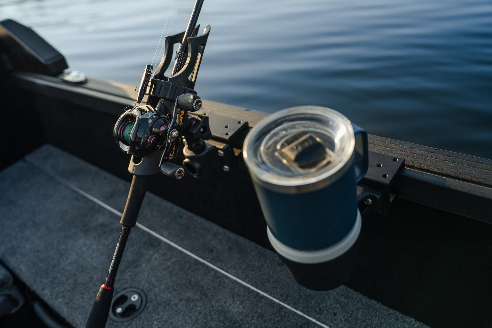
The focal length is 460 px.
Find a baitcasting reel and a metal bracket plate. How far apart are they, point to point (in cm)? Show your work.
Baitcasting reel: at (154, 127), depth ≈ 49.6 cm
Metal bracket plate: at (382, 178), depth ≈ 49.1 cm
Offset in the image plane ≈ 25.1 cm
Depth offset = 49.6 − 49.1 = 0.5 cm
Distance = √(offset in the image plane² + depth offset²) = √(25.1² + 0.5²) = 25.1 cm
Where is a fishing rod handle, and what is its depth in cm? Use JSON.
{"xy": [135, 200], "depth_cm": 53.6}
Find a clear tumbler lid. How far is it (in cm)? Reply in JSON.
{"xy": [299, 149], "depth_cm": 37.3}
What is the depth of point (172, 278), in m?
0.735
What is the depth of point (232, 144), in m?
0.627
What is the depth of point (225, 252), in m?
0.767
